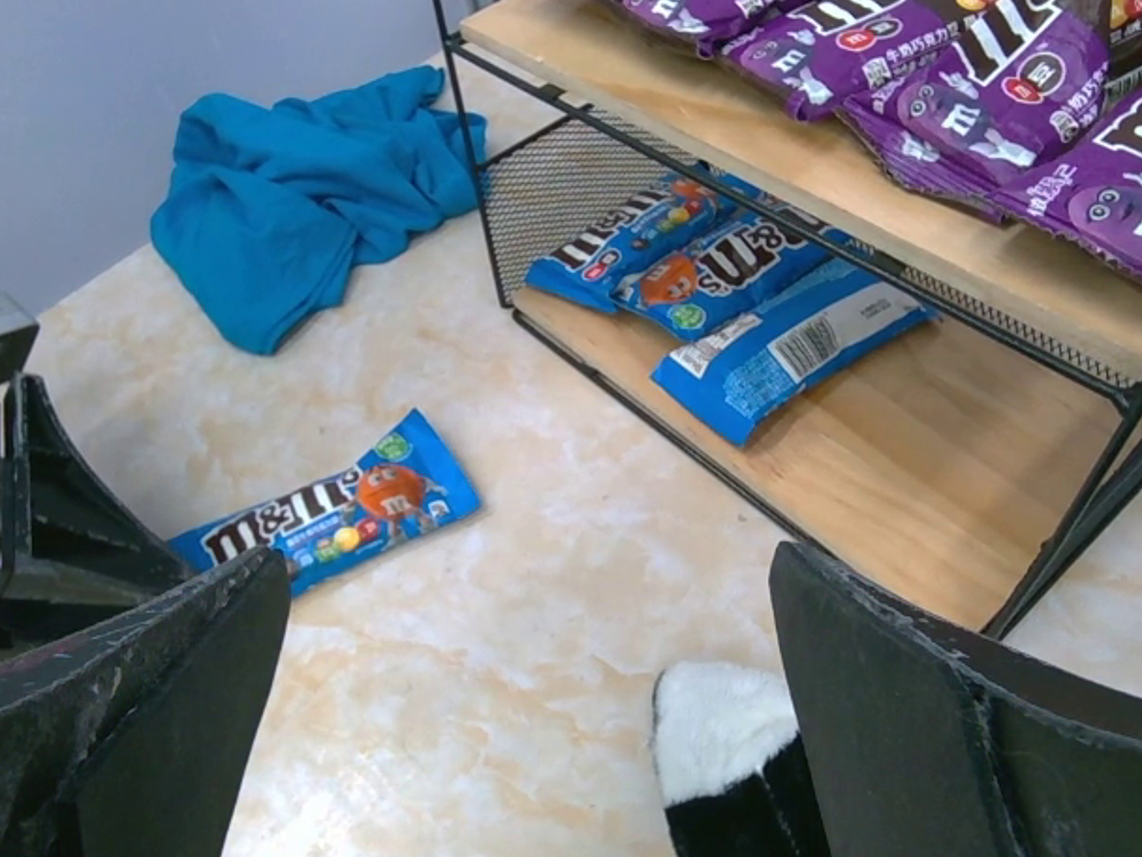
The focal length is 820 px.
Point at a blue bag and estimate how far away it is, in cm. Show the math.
Location: (735, 373)
Endpoints: (763, 305), (816, 382)
Size in the image = √((816 − 763)² + (382 − 305)²) = 93 px
True size ≈ 4.6 cm
Distance from the camera = focal length × true size ÷ size in the image = 820 × 4.6 ÷ 93 = 40.6 cm
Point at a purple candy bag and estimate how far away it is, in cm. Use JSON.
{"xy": [1127, 198], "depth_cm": 19.3}
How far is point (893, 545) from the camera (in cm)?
33.2
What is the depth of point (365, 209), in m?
0.502
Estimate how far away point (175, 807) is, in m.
0.102
